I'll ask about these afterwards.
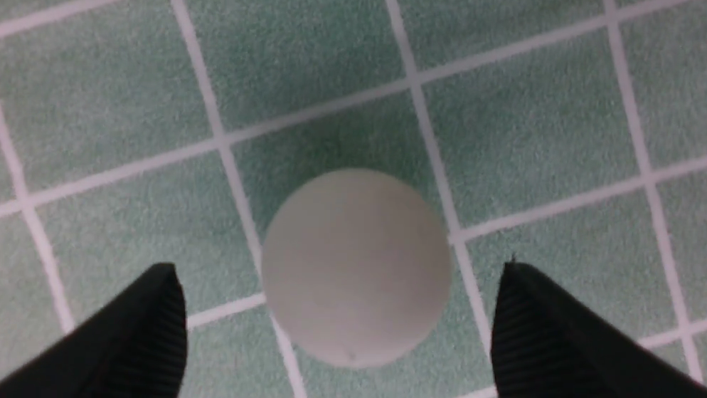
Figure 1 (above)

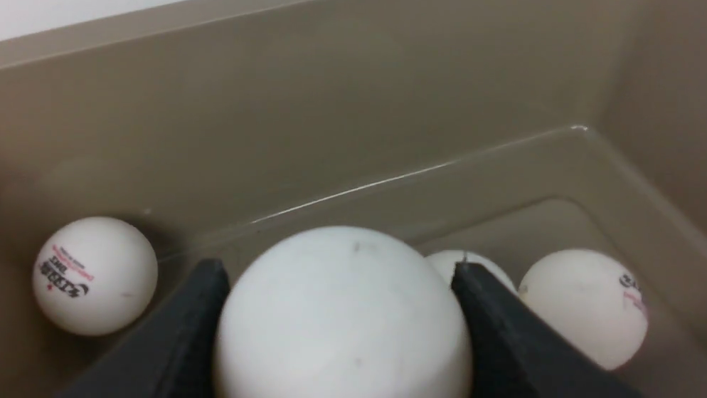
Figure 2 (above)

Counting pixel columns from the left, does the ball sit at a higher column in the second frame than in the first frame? No.
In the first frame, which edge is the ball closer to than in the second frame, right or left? Right.
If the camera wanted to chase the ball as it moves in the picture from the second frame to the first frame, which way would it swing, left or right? Right.
